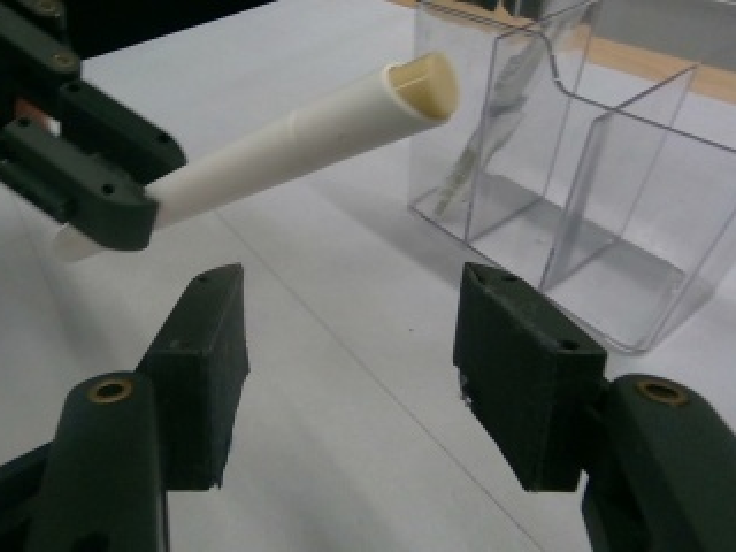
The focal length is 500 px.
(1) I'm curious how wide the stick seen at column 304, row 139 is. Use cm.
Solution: 1.2 cm
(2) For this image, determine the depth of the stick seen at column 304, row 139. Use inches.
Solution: 4.1 in
